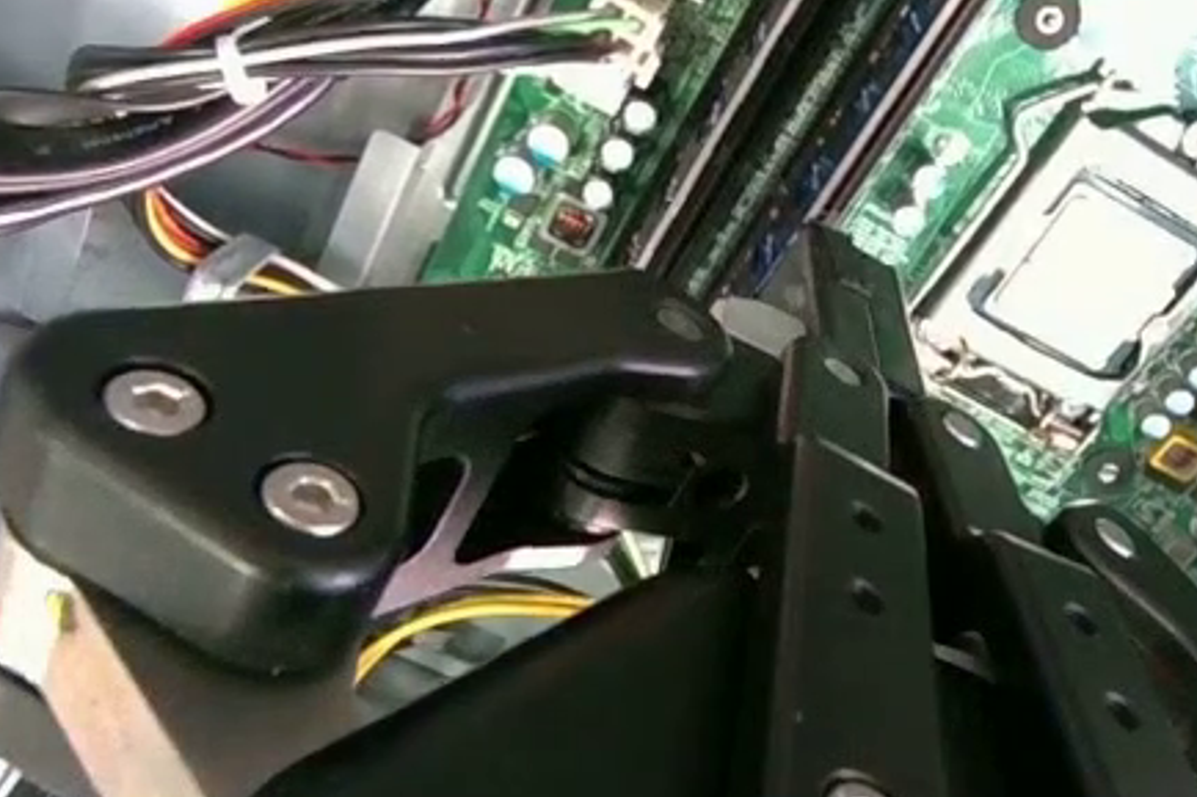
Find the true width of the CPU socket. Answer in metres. 0.056
